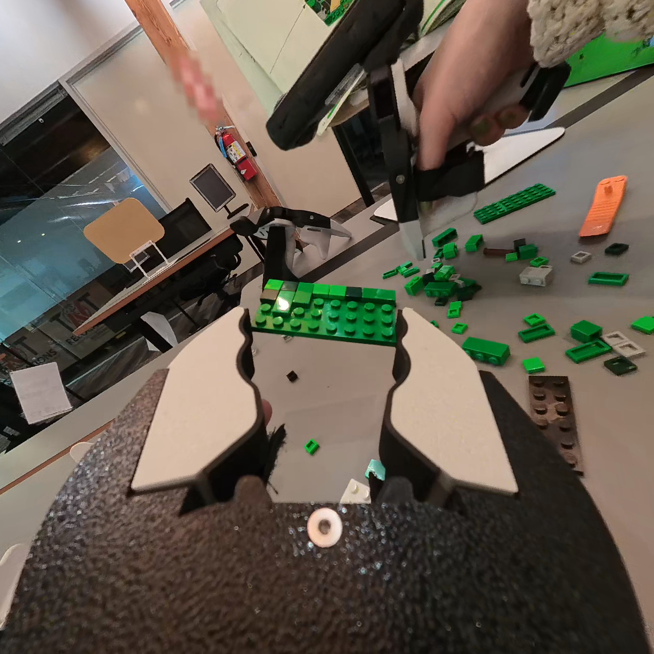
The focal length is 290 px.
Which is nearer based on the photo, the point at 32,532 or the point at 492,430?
the point at 492,430

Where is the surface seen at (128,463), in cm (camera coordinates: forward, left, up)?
(6.2, 4.4, -3.0)

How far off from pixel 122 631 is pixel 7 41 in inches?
176.40

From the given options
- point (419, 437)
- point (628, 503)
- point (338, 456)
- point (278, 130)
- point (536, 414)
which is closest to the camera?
point (419, 437)

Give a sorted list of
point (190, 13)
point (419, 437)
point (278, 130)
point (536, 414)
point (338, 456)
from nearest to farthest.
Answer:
1. point (419, 437)
2. point (536, 414)
3. point (338, 456)
4. point (278, 130)
5. point (190, 13)

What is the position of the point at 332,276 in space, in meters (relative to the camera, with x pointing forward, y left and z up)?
(0.393, -0.007, 0.069)

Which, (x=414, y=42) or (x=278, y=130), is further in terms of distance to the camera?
(x=414, y=42)

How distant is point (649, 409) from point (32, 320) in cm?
541.6

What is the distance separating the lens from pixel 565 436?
12.4cm

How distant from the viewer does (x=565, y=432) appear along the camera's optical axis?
0.417 ft

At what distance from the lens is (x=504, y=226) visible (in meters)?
0.278

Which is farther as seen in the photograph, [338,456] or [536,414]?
[338,456]

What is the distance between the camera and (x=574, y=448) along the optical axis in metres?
0.122

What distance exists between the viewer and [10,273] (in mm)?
3397

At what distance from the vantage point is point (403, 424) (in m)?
0.073

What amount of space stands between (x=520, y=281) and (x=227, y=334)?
212mm

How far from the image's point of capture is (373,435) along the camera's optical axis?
0.577 ft

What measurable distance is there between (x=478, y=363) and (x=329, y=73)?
21.3cm

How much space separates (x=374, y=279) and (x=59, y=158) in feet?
14.201

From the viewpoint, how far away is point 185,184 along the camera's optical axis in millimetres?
3272

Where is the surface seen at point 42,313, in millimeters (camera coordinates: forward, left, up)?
(3704, 3762, 172)

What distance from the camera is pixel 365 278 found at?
0.340 m

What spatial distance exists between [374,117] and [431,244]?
167 millimetres
